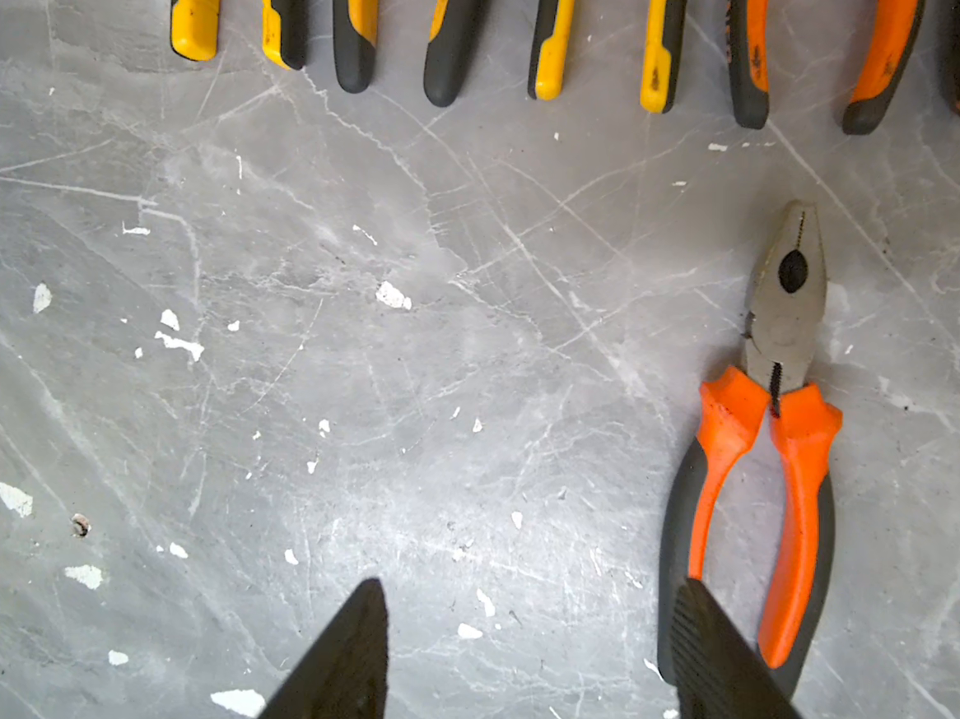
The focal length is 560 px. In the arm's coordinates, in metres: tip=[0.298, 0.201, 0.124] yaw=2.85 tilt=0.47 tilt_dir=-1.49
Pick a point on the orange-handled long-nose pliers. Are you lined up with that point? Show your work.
Orange-handled long-nose pliers: at (899, 5)
Going straight down, the gripper lands at: (576, 430)
Error right in the picture: about 0.099 m
Error up in the picture: about 0.133 m
Picture right, in the arm's axes = (cos(yaw), sin(yaw)) = (cos(2.85), sin(2.85)) = (-0.958, 0.287)
Picture up, in the arm's axes = (-sin(yaw), cos(yaw)) = (-0.287, -0.958)
Move = error right * picture right + error up * picture up = 0.099 * (-0.958, 0.287) + 0.133 * (-0.287, -0.958) = (-0.133, -0.099) m
Target = tip + move = (0.298, 0.201) + (-0.133, -0.099) = (0.165, 0.102) m
Length of the move = sqrt((-0.133)^2 + (-0.099)^2) = 0.166 m
Lined up (within 0.02 m)? 0.166 >= 0.02, so no
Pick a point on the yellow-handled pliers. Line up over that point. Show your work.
Yellow-handled pliers: at (547, 49)
Going straight down, the gripper lands at: (576, 430)
Error right in the picture: about -0.010 m
Error up in the picture: about 0.127 m
Picture right, in the arm's axes = (cos(yaw), sin(yaw)) = (cos(2.85), sin(2.85)) = (-0.958, 0.287)
Picture up, in the arm's axes = (-sin(yaw), cos(yaw)) = (-0.287, -0.958)
Move = error right * picture right + error up * picture up = -0.010 * (-0.958, 0.287) + 0.127 * (-0.287, -0.958) = (-0.027, -0.125) m
Target = tip + move = (0.298, 0.201) + (-0.027, -0.125) = (0.271, 0.076) m
Length of the move = sqrt((-0.027)^2 + (-0.125)^2) = 0.128 m
Lined up to begin with (within 0.02 m)? 0.128 >= 0.02, so no
